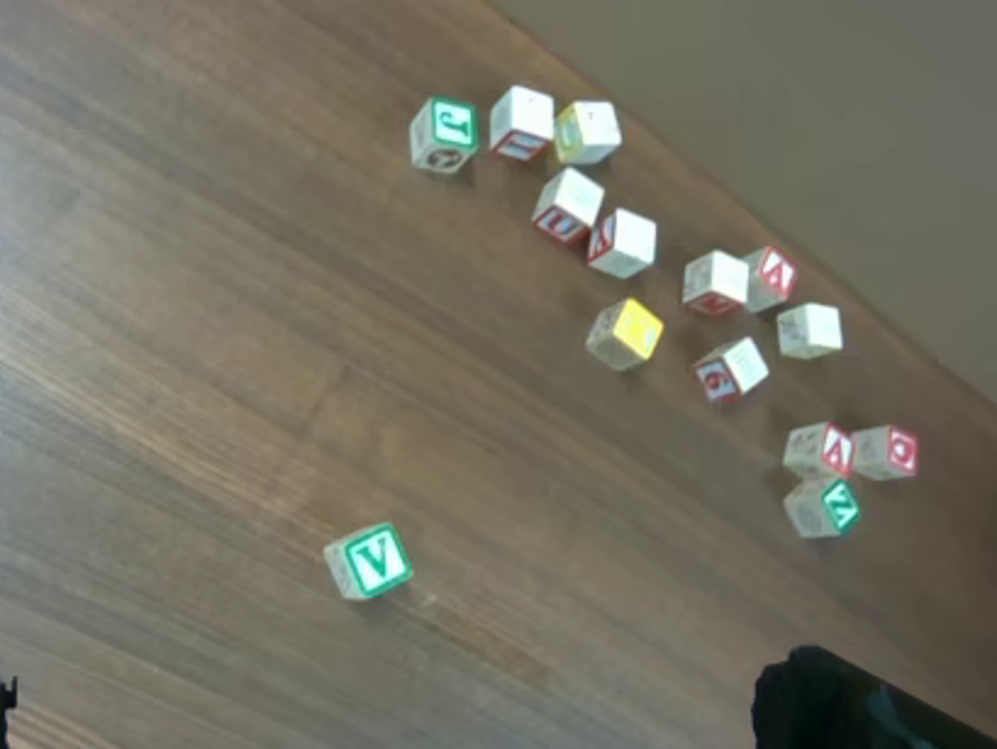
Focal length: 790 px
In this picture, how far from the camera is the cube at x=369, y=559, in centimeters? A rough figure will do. 40
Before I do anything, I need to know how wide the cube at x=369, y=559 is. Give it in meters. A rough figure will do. 0.04
